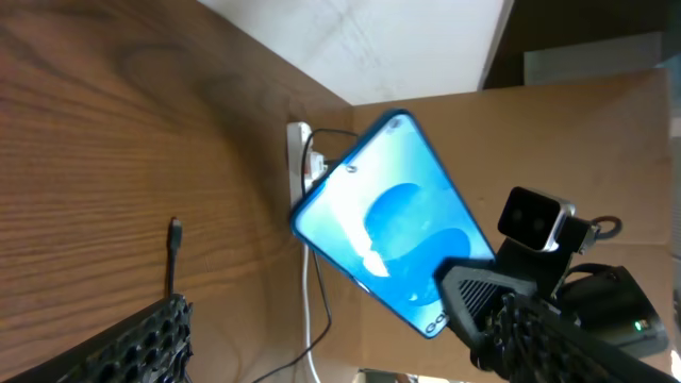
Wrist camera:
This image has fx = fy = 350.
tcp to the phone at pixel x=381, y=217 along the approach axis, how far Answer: approx. 7.5 cm
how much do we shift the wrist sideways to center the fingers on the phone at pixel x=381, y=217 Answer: 1.9 cm right
